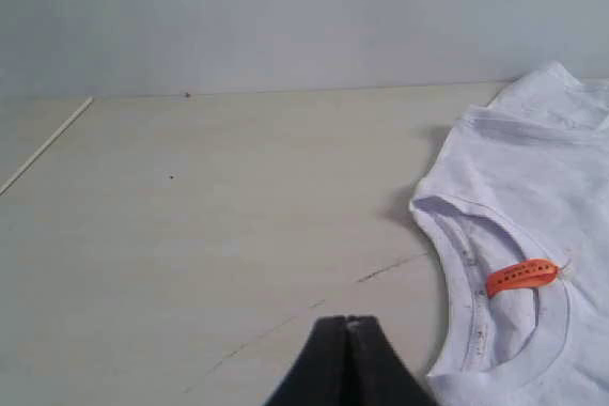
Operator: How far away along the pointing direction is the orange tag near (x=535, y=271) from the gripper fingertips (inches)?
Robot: around 9 in
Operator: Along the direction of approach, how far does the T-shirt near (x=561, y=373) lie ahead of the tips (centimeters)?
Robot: around 16 cm
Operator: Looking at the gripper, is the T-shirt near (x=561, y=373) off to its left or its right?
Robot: right
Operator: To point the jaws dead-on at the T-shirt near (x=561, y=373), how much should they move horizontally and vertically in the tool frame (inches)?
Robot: right 5 in, down 5 in
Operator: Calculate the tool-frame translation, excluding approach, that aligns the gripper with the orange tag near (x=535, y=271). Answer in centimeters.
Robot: right 13 cm, down 9 cm
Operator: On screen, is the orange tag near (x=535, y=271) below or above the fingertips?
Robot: above
